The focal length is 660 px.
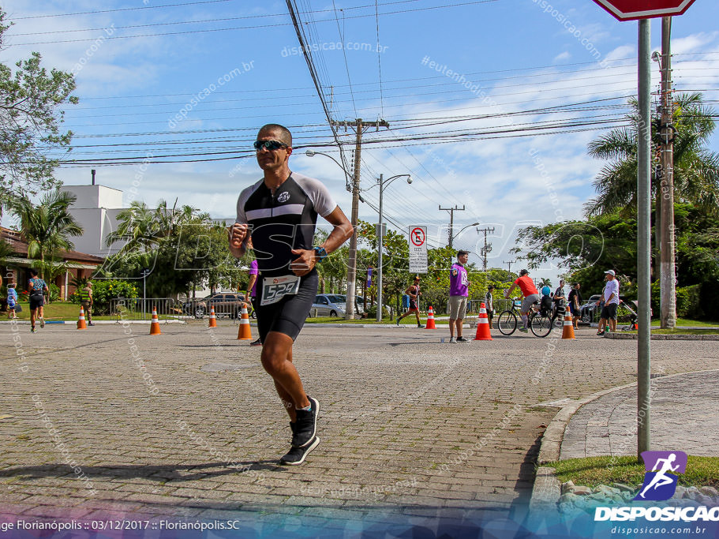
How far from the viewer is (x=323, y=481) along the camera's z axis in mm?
3779

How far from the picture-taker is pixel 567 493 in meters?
3.30

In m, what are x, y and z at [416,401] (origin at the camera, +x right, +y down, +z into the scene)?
(0.55, 1.29, 6.43)

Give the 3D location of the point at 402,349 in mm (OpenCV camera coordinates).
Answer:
(800, 1476, 12205)

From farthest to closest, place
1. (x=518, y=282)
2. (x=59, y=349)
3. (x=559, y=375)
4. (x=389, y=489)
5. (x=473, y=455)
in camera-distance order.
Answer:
(x=518, y=282), (x=59, y=349), (x=559, y=375), (x=473, y=455), (x=389, y=489)

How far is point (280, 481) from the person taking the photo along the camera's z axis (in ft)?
12.3

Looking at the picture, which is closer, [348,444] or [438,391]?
[348,444]

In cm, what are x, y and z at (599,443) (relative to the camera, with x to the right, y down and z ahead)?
(156, 113, 431)

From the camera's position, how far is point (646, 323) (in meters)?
3.63

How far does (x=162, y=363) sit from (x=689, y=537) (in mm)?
7866

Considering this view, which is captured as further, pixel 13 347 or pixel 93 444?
pixel 13 347

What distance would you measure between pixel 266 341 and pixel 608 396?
394cm

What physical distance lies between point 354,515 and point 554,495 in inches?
40.0

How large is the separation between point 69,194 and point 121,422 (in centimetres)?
3480

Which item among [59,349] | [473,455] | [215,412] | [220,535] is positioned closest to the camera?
[220,535]

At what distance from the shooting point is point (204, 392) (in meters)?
6.84

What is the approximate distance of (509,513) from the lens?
3.29m

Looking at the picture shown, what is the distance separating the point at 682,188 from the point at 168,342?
22345mm

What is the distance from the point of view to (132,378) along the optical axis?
311 inches

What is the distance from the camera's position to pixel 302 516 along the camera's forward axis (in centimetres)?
320

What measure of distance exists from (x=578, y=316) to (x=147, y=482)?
22102mm

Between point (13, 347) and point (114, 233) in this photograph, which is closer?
point (13, 347)

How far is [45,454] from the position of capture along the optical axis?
168 inches
